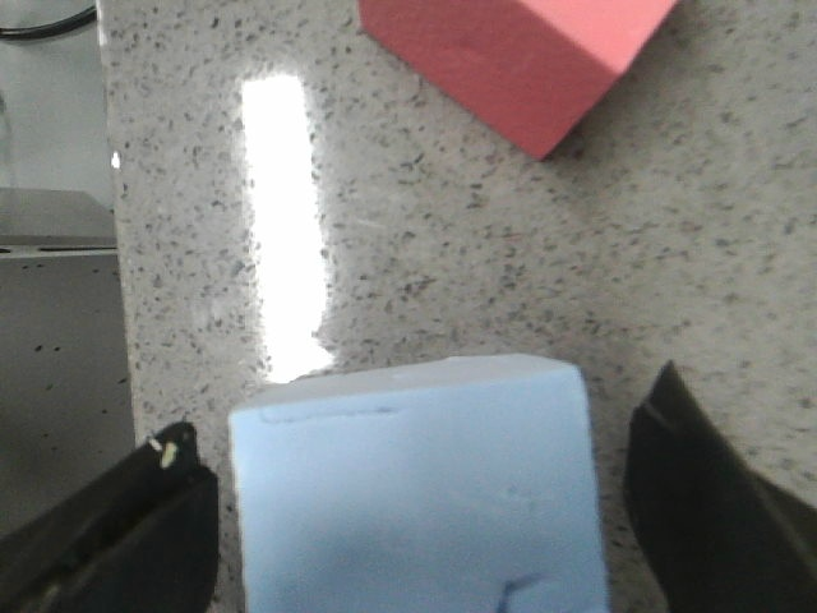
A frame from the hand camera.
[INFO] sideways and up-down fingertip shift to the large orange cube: 0.02 m right, 0.07 m up.
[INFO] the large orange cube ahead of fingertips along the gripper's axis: 0.04 m.
